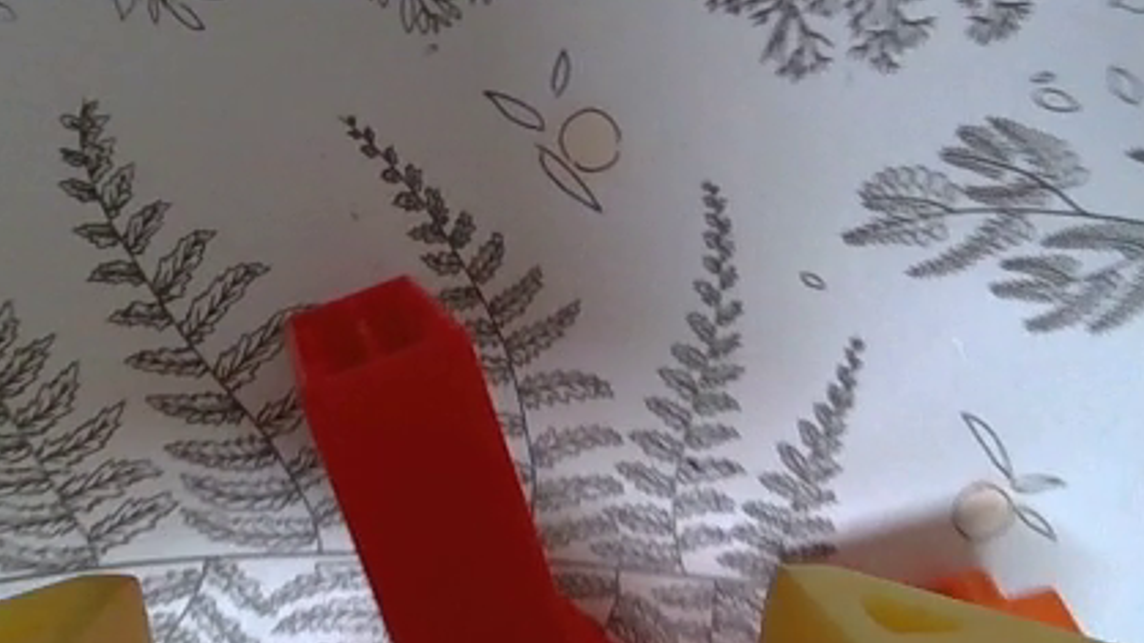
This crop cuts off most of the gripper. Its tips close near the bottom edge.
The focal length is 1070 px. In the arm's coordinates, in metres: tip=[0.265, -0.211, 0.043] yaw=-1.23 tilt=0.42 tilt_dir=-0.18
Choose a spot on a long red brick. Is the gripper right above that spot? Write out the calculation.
Long red brick: at (414, 504)
Spot straight below the gripper: (456, 618)
Error right in the picture ~ -0.004 m
Error up in the picture ~ 0.011 m
Picture right, in the arm's axes = (cos(yaw), sin(yaw)) = (cos(-1.23), sin(-1.23)) = (0.334, -0.942)
Picture up, in the arm's axes = (-sin(yaw), cos(yaw)) = (0.942, 0.334)
Move = error right * picture right + error up * picture up = -0.004 * (0.334, -0.942) + 0.011 * (0.942, 0.334) = (0.009, 0.007) m
Target = tip + move = (0.265, -0.211) + (0.009, 0.007) = (0.274, -0.204) m
Length of the move = sqrt(0.009**2 + 0.007**2) = 0.011 m
Lined up (within 0.02 m)? 0.011 < 0.02, so yes
